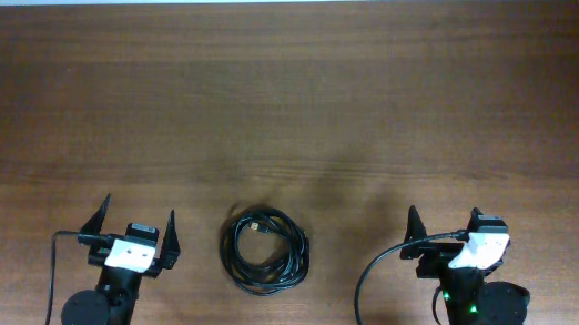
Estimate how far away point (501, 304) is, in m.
0.586
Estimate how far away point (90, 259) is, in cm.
70.5
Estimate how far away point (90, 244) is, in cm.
71.6
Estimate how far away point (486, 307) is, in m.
0.584
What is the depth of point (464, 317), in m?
0.628
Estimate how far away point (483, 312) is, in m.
0.581
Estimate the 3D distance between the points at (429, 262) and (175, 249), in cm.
35.3
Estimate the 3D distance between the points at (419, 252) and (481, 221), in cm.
11.6
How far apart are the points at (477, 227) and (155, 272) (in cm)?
48.2
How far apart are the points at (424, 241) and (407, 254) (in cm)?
3.6
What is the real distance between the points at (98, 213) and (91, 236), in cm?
3.9
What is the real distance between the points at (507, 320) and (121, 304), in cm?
47.6
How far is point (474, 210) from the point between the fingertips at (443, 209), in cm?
4.7
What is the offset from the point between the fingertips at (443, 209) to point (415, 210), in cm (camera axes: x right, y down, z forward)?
-4.8, 0.0, -1.9
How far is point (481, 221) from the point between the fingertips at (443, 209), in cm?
5.6
